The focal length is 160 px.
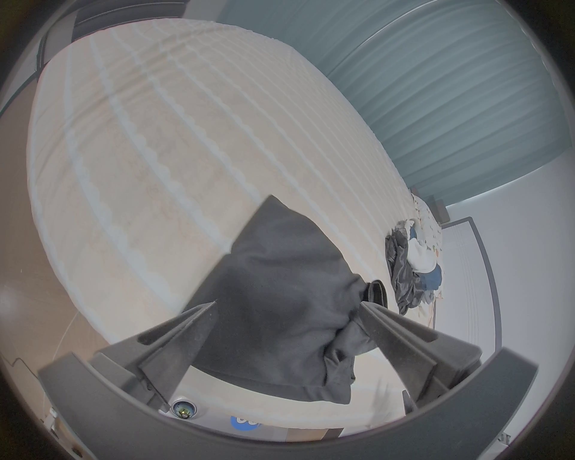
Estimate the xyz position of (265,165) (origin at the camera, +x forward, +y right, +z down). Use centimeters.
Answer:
(22.8, -3.2, -10.0)

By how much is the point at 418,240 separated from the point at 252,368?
591mm

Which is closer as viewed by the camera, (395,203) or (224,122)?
(224,122)

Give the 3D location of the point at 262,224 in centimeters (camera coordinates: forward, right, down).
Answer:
(17.5, -2.7, -0.7)

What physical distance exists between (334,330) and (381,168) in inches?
30.24

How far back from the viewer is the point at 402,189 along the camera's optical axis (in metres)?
0.856

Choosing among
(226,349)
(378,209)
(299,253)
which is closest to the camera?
(226,349)

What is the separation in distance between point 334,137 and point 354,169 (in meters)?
0.117

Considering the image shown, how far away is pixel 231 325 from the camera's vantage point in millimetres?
129

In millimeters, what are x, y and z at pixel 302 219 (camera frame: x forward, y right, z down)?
(203, 20, -14)

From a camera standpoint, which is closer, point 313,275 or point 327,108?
point 313,275

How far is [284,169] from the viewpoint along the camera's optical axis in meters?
0.249

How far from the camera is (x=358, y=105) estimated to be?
1.072 m

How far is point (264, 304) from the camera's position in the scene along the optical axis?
0.153m

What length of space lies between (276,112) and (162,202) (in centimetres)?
29.7

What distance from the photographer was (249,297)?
0.147m

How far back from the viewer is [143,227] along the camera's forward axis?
4.55 inches

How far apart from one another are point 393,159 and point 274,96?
4.707 ft

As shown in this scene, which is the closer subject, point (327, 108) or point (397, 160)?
point (327, 108)

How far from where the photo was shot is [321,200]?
283mm

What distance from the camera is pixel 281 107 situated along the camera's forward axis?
0.306 metres

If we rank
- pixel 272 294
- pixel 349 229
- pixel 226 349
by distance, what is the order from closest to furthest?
1. pixel 226 349
2. pixel 272 294
3. pixel 349 229

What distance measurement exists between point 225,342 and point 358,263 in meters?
0.272
